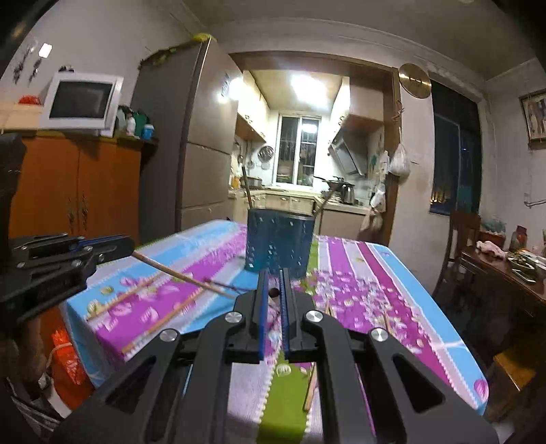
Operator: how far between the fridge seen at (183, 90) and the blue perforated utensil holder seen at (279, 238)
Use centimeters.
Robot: It's about 105.6 cm.
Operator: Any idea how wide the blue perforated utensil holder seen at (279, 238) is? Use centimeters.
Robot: Best guess: 14.1 cm.
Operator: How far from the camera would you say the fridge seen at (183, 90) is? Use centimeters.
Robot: Somewhere near 91.1 cm.
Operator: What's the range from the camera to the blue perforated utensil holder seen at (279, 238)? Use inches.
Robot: Estimated at 17.3 in.
